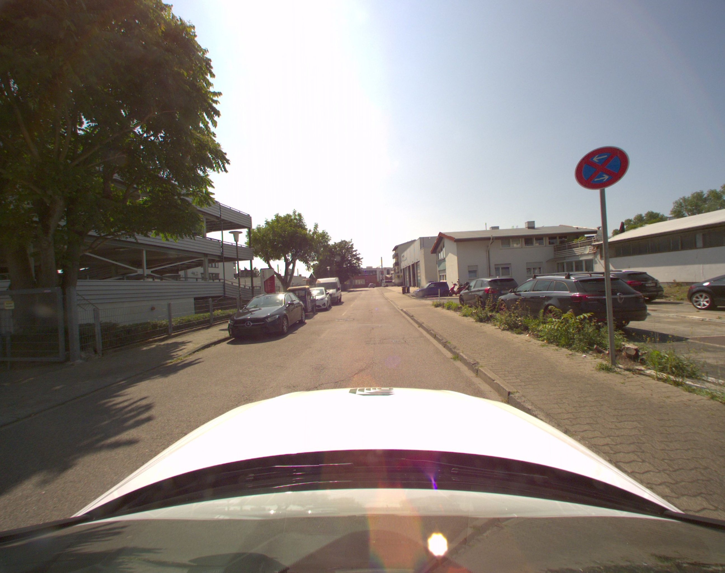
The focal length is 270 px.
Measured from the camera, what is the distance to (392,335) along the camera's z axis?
814cm

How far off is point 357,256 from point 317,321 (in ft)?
191

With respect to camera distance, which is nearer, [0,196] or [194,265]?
[0,196]

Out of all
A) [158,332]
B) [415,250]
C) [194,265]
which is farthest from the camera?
[415,250]

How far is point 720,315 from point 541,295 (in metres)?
4.99

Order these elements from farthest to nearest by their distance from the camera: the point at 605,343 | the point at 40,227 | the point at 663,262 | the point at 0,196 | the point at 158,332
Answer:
the point at 663,262, the point at 158,332, the point at 40,227, the point at 0,196, the point at 605,343

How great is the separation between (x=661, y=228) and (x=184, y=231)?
91.6 feet

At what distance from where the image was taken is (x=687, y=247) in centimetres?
1579

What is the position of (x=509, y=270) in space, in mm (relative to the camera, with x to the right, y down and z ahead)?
(14197, -1389, 27133)

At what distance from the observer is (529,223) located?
29809 mm

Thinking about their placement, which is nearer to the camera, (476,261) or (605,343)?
(605,343)

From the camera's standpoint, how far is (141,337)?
8759 millimetres

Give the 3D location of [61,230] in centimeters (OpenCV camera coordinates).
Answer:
(-860, -152, 763)

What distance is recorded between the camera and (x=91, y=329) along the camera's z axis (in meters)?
7.19

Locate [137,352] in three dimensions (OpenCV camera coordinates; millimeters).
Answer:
(-6057, 1755, 7144)

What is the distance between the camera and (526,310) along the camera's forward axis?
7153 mm

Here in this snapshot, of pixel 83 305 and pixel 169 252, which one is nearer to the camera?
pixel 83 305

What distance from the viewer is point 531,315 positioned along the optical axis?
23.4 ft

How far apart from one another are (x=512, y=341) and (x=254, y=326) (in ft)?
23.6

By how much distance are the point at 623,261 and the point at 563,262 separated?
6.39 meters

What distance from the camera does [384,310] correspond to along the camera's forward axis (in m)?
16.6

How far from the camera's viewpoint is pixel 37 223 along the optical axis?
781 cm

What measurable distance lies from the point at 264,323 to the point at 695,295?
49.2ft
